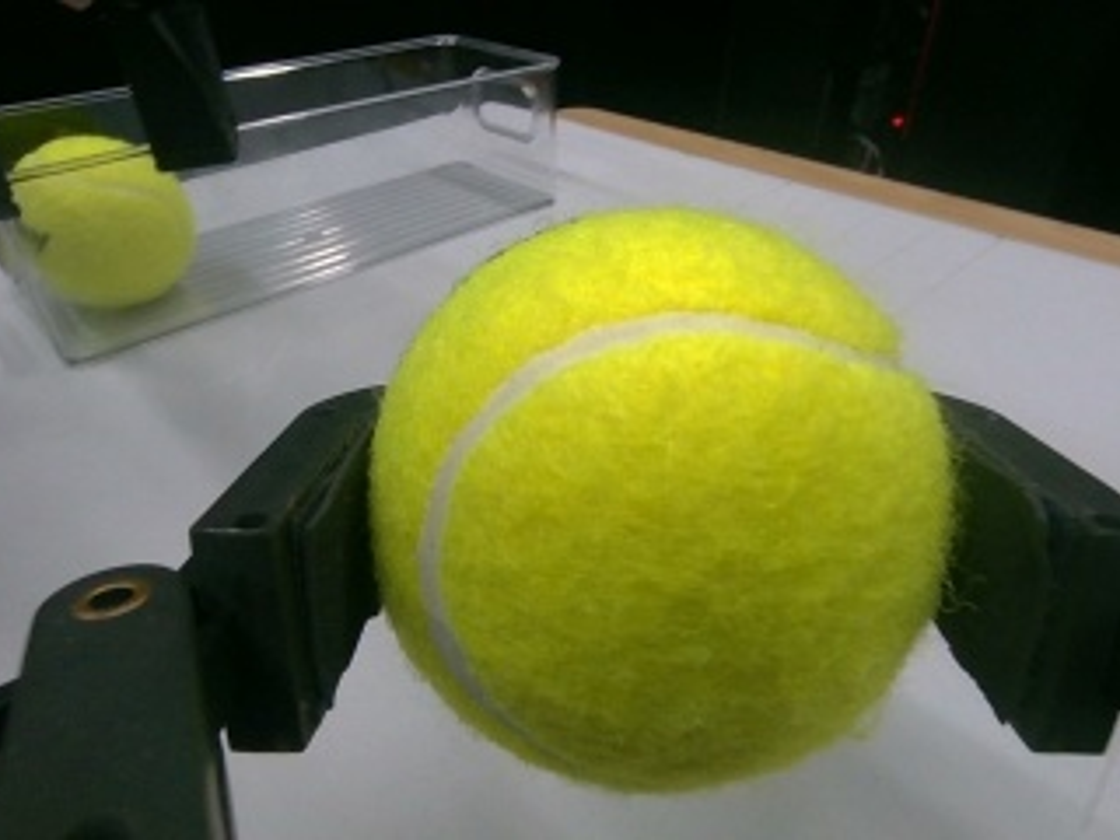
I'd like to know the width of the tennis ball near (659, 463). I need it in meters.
0.053 m
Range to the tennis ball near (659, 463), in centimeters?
5.6 cm
